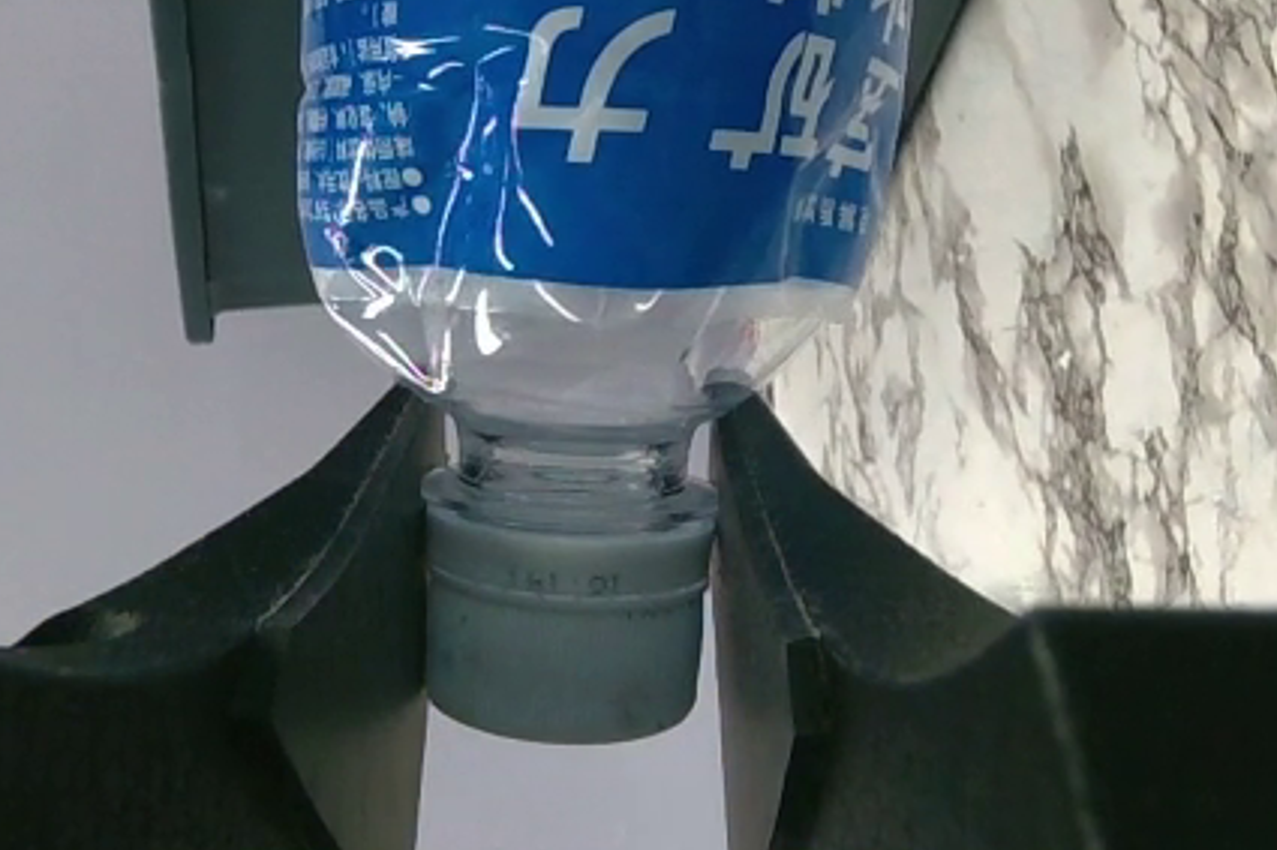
If a gradient fades the image to black at its bottom edge, which of the bottle at <602, 112> or the cap at <560, 635> would be dimmed more?
The cap
With image rows numbered from the top starting at zero, is the row number of the bottle at <602, 112> larger than that of the cap at <560, 635>?
No
